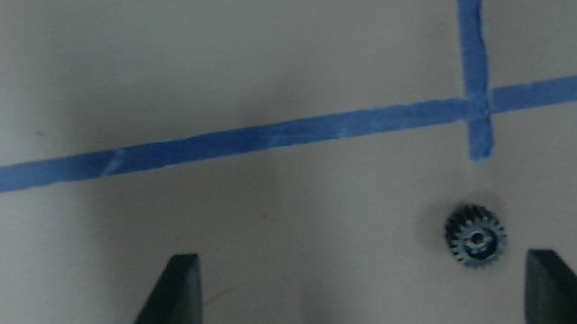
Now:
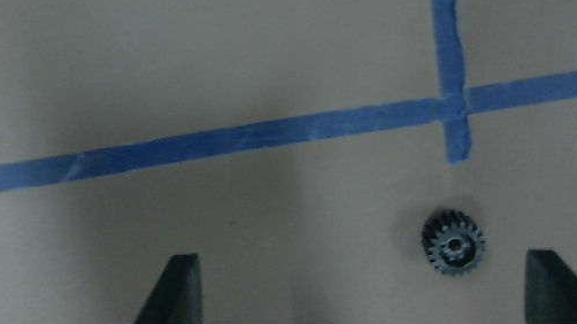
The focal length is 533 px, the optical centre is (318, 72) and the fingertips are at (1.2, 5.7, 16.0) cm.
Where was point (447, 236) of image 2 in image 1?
[470, 230]
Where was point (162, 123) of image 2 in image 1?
[198, 121]
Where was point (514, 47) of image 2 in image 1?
[536, 50]
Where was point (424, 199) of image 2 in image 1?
[448, 195]
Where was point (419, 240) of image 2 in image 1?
[442, 234]
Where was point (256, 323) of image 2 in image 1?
[284, 313]
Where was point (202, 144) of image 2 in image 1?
[237, 141]
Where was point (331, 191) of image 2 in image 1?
[358, 186]
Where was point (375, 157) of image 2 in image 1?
[401, 155]
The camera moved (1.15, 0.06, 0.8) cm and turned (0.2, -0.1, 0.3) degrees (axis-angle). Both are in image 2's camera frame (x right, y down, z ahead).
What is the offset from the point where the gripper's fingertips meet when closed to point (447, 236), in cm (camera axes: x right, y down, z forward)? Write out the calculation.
Same point in image 1: (470, 230)
Lens distortion: small
Corrected for the turn = (470, 230) rotated by (-0.2, 0.1, -0.3) degrees = (472, 231)
Parallax in x = 472 - 447 = 25 px
Pixels from centre = 472 - 318 = 154 px
Depth = (focal length * move right - pixels from centre * move ahead) / parallax = (533 * 1.15 - 154 * 0.8) / 25 = (612.95 - 123.2) / 25 = 489.75 / 25 = 19.6 cm
Right of the camera = (x - centre x) * depth / focal length = (447 - 318) * 19.6 / 533 = 4.7 cm
Down from the camera = (y - centre y) * depth / focal length = (236 - 72) * 19.6 / 533 = 6.0 cm
Offset = (right, down, depth) - fingertips = (4.7, 6.0, 19.6) - (1.2, 5.7, 16.0) = (3.5, 0.3, 3.6) cm
Between the fingers? no
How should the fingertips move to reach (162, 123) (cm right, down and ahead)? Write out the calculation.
Same point in image 1: (198, 121)
Lens distortion: small
Corrected for the turn = (198, 121) rotated by (-0.2, 0.1, -0.3) degrees = (199, 123)
Parallax in x = 199 - 162 = 37 px
Pixels from centre = 199 - 318 = -119 px
Depth = (focal length * move right - pixels from centre * move ahead) / parallax = (533 * 1.15 - (-119) * 0.8) / 37 = (612.95 - (-95.2)) / 37 = 708.15 / 37 = 19.1 cm
Right of the camera = (x - centre x) * depth / focal length = (162 - 318) * 19.1 / 533 = -5.6 cm
Down from the camera = (y - centre y) * depth / focal length = (123 - 72) * 19.1 / 533 = 1.8 cm
Offset = (right, down, depth) - fingertips = (-5.6, 1.8, 19.1) - (1.2, 5.7, 16.0) = (-6.8, -3.9, 3.1) cm
Between the fingers? no
